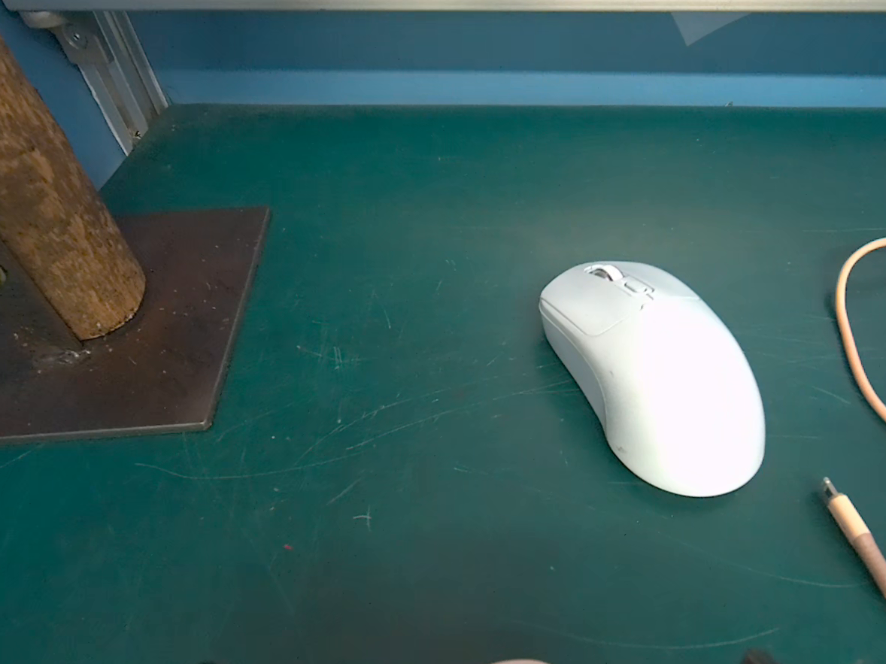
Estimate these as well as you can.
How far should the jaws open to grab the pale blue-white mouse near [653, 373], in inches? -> 2.3 in
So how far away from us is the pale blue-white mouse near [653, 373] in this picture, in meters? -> I'd estimate 0.187 m.
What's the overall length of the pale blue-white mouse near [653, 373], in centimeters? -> Roughly 9.9 cm.
